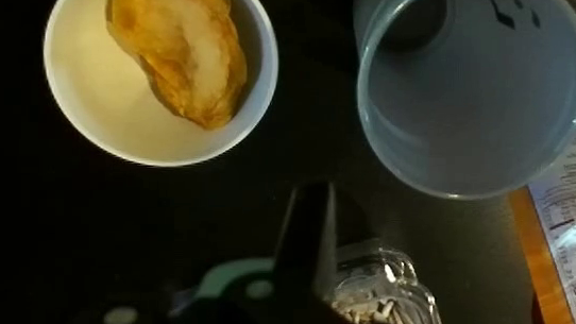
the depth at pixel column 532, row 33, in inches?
13.5 inches.
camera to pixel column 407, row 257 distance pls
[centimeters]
53.3 centimeters.
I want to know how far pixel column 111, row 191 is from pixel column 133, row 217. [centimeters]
2.2 centimeters.
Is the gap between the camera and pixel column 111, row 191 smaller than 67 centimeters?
Yes.
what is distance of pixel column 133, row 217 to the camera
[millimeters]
513 millimeters.
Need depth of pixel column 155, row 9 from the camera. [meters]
0.421 meters.
